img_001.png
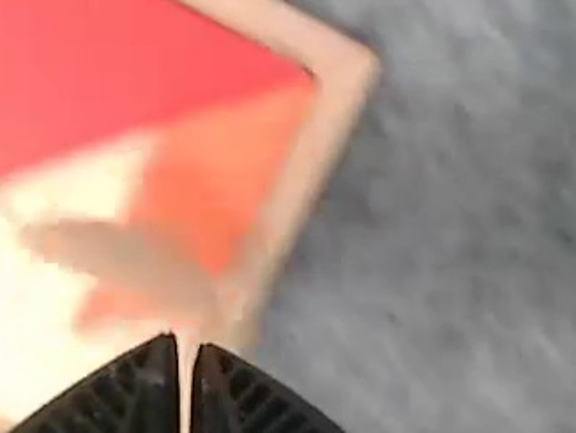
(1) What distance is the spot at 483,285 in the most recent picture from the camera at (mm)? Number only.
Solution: 182
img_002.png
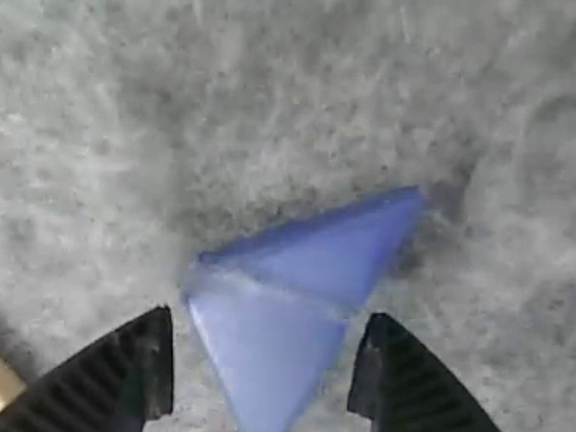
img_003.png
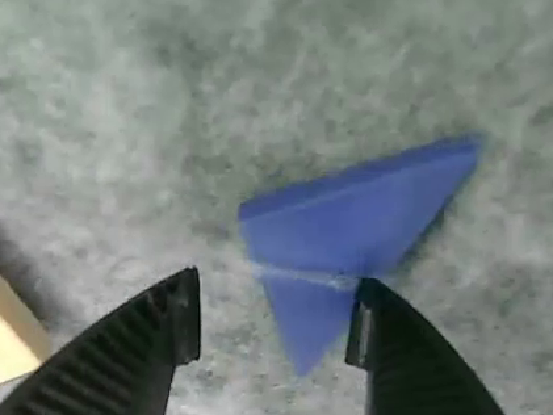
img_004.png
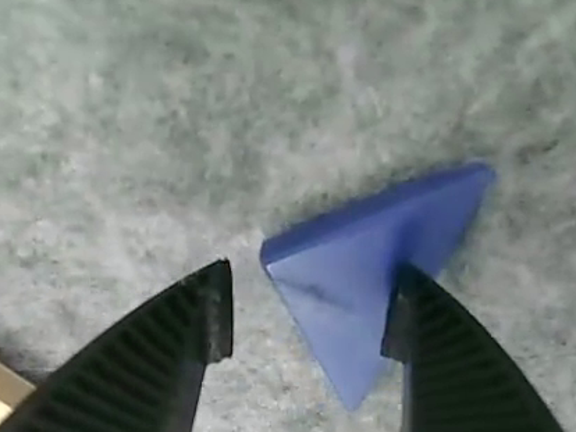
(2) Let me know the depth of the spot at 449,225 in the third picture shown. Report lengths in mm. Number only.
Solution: 121
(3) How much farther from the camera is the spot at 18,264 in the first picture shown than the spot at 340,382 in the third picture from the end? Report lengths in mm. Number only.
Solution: 28
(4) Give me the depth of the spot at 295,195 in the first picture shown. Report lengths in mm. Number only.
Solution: 168
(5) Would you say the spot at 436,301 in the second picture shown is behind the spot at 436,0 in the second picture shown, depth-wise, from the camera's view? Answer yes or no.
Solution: Yes
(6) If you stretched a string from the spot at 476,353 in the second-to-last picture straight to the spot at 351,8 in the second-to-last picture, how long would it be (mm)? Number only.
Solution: 83
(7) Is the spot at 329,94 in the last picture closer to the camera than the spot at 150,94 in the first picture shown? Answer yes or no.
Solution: Yes
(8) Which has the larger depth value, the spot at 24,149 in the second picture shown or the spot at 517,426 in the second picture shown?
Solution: spot at 517,426 in the second picture shown
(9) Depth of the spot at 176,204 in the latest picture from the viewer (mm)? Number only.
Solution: 120
